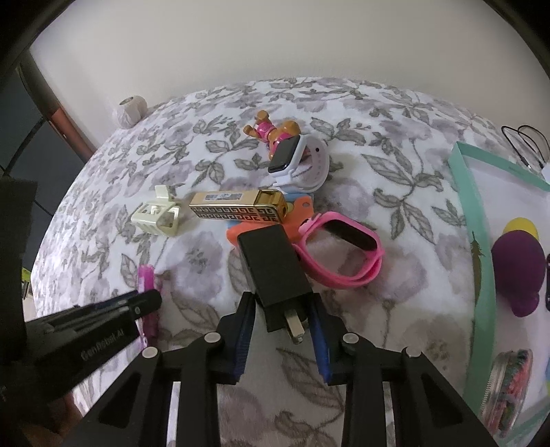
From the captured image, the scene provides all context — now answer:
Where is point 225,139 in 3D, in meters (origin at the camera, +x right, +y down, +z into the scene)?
(-0.072, -0.141, 0.258)

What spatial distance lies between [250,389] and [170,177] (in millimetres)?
261

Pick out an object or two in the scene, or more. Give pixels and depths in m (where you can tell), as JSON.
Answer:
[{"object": "pink watch band", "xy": [344, 258]}, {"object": "flowered blanket", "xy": [395, 113], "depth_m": 0.218}, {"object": "teal-rimmed tray", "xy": [476, 220]}, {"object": "purple toy", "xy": [516, 268]}, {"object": "black charger", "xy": [272, 268], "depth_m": 0.112}]

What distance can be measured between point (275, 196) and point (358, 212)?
75 mm

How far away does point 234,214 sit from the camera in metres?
0.15

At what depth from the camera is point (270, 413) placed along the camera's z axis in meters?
0.11

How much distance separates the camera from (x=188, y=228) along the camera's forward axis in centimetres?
19.7

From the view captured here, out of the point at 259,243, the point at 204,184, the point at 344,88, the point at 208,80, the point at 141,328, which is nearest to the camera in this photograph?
the point at 259,243

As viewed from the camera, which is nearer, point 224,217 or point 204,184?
point 224,217

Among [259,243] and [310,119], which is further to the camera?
[310,119]

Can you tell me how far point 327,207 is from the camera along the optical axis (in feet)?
0.57

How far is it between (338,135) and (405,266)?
162mm

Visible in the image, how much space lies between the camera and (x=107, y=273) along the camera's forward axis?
0.20 meters

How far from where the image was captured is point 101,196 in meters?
0.29

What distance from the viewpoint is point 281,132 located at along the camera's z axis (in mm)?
180

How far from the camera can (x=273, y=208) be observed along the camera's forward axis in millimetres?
136

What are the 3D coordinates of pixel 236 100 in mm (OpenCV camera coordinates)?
(-77, -260, 320)

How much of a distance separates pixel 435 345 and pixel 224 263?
17.7 centimetres
